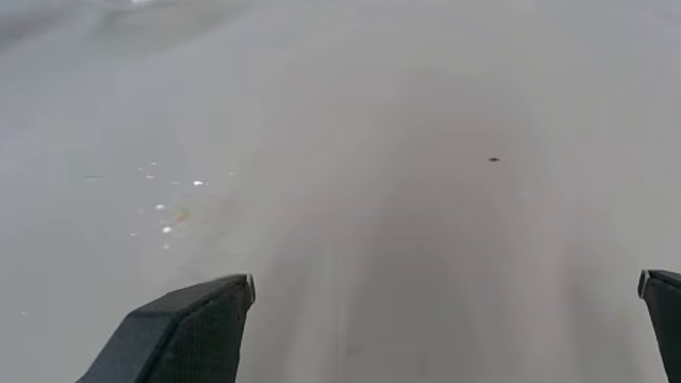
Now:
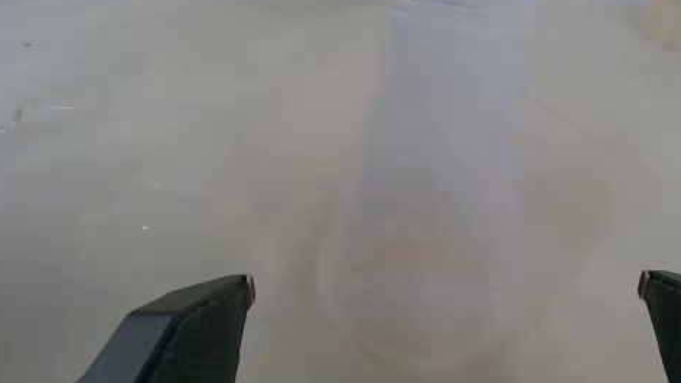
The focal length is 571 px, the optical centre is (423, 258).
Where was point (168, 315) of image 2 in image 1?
on the gripper
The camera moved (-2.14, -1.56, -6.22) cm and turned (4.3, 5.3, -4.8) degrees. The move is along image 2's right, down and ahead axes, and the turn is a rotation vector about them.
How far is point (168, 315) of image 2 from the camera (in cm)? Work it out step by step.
Same point in image 1: it moves with the camera, so can't triangulate
Depth by eye ≈ 7.4 cm
